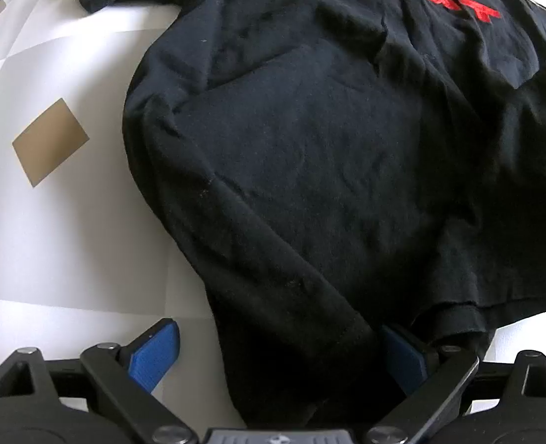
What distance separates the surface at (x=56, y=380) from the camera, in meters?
The depth is 0.080 meters.
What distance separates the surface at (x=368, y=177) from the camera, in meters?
The depth is 0.139 meters.
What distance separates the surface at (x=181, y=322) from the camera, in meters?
The depth is 0.125 meters.
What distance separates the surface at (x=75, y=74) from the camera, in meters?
The depth is 0.160 meters.
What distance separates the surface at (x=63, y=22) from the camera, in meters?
The depth is 0.177 meters.
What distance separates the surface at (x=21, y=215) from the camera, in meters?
The depth is 0.133 meters.
